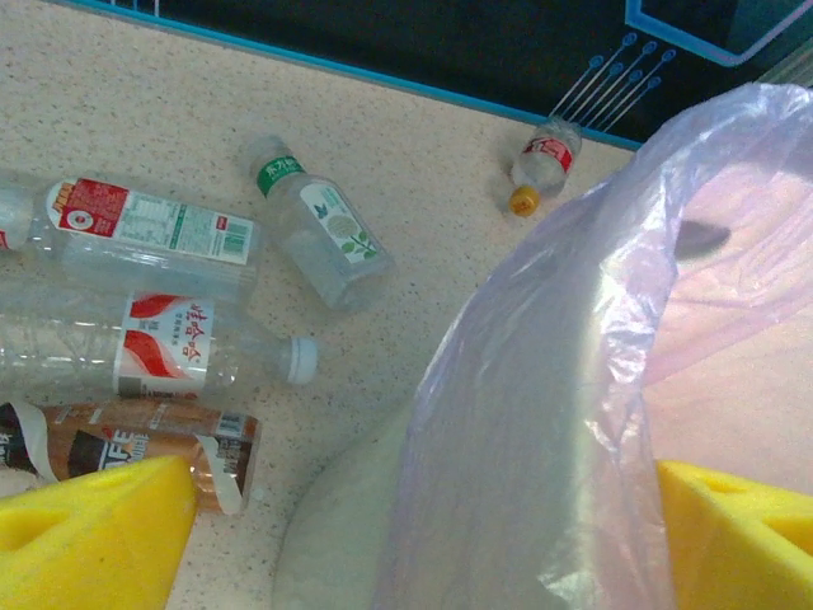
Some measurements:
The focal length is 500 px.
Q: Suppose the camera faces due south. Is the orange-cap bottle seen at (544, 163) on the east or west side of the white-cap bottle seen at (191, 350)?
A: west
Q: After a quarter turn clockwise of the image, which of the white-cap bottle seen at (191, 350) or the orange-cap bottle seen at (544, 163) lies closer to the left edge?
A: the white-cap bottle
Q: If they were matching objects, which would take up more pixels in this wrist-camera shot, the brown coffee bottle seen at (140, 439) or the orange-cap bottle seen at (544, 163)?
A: the brown coffee bottle
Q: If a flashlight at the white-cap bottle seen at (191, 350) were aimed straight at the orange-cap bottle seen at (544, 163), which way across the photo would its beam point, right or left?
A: right
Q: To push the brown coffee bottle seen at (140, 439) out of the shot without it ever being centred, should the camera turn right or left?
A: right
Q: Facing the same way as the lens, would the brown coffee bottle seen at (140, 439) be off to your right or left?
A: left
